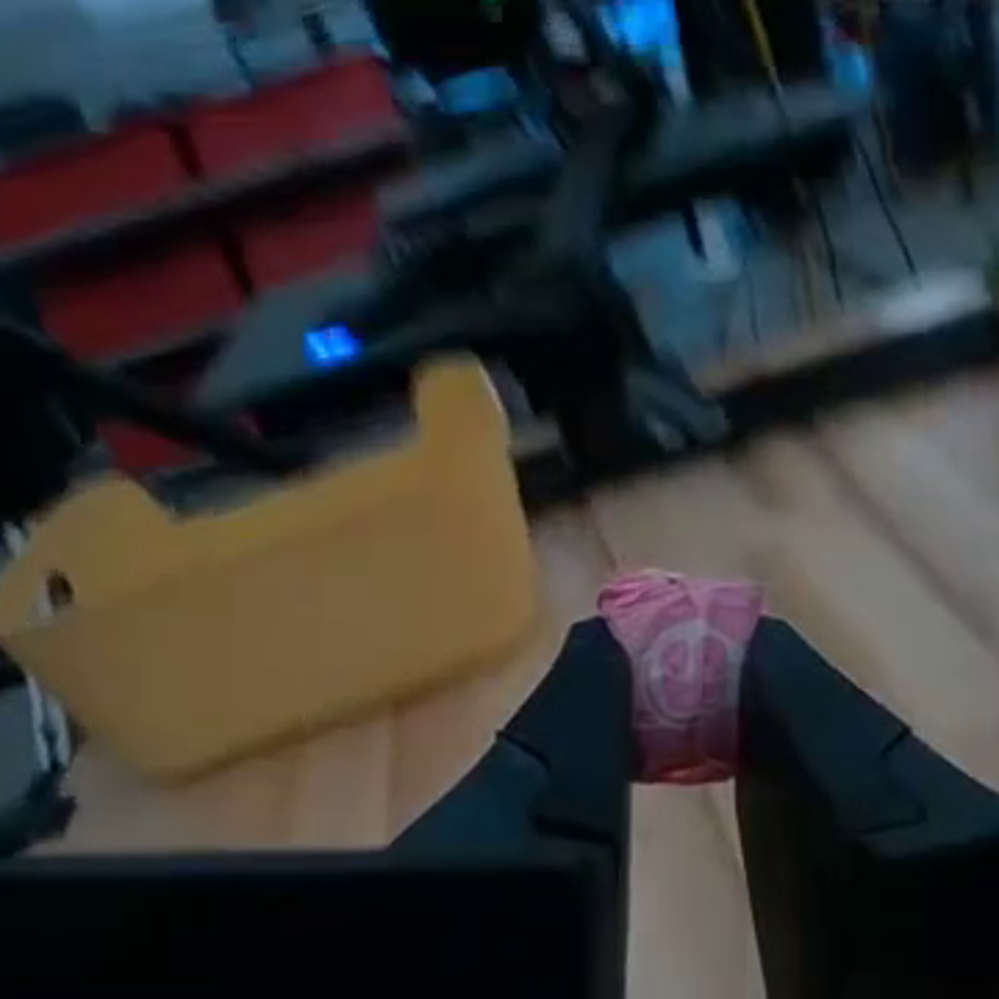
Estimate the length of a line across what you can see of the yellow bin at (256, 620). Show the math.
True size: about 24.1 cm
Opposite edges: (27, 669), (517, 498)
Size in pixels = sqrt((517 - 27)^2 + (669 - 498)^2) = 519 px
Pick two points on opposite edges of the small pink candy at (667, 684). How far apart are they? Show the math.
True size: about 2.3 cm
Opposite edges: (653, 780), (683, 576)
Size in pixels = sqrt((683 - 653)^2 + (780 - 576)^2) = 206 px
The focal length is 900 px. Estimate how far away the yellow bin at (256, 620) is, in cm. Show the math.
Distance = focal length * true size / size in pixels = 900 * 24.1 / 519 = 41.8 cm
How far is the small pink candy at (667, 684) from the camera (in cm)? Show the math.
Distance = focal length * true size / size in pixels = 900 * 2.3 / 206 = 10.0 cm
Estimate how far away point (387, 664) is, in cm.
46.0
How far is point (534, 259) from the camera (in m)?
0.58
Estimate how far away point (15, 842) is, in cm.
45.5
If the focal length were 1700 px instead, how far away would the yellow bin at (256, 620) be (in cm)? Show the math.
Distance = focal length * true size / size in pixels = 1700 * 24.1 / 519 = 78.9 cm
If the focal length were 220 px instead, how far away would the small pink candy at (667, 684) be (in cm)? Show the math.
Distance = focal length * true size / size in pixels = 220 * 2.3 / 206 = 2.5 cm
